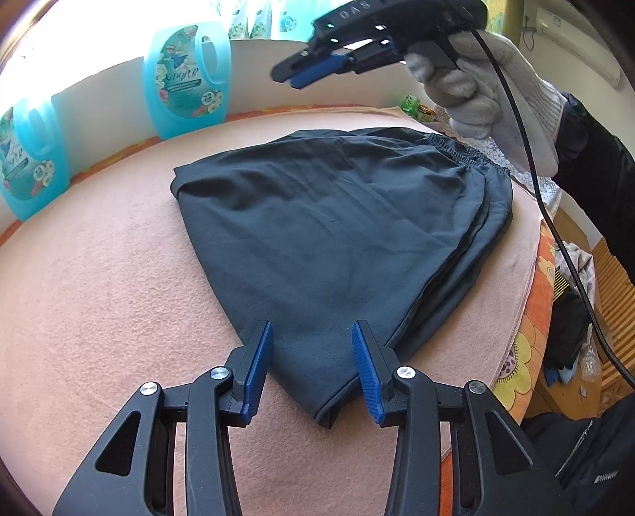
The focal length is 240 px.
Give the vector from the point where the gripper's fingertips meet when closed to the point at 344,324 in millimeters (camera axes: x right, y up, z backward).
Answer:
(18, 0, -6)

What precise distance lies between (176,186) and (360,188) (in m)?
0.18

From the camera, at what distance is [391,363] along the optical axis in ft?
0.27

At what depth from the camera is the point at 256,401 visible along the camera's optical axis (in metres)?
0.07

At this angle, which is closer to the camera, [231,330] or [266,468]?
[266,468]

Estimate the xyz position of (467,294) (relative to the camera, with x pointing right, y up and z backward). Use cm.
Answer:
(13.0, -2.6, -17.5)

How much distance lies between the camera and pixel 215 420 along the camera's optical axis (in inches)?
2.08

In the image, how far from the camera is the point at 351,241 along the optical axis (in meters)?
0.18

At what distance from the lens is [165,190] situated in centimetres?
23.1

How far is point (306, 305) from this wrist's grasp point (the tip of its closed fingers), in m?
0.02

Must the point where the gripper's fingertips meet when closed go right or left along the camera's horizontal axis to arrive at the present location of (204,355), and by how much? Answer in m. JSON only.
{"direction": "left", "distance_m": 0.062}

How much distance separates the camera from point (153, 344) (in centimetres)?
12.3

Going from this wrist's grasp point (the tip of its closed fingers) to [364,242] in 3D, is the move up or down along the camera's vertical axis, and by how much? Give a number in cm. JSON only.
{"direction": "up", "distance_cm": 5.2}

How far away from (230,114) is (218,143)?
19.8 cm

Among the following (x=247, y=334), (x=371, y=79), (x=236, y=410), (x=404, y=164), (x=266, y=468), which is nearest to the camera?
(x=236, y=410)

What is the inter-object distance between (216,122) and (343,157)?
291 mm

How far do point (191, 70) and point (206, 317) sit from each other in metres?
0.40

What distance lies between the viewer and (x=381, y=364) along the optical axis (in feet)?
0.27

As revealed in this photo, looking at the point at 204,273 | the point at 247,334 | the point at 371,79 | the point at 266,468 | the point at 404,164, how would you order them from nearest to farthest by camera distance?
1. the point at 266,468
2. the point at 247,334
3. the point at 204,273
4. the point at 404,164
5. the point at 371,79

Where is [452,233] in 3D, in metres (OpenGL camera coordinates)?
(0.130, 0.029, -0.200)

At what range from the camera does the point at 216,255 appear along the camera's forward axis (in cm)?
15.5

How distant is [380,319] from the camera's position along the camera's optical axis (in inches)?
5.36

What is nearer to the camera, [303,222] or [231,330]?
[231,330]

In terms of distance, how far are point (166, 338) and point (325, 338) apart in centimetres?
9.8

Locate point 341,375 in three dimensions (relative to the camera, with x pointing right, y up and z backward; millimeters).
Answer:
(14, -56, -113)

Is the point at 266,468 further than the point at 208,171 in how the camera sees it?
No

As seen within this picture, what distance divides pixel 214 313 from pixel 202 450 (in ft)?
0.36
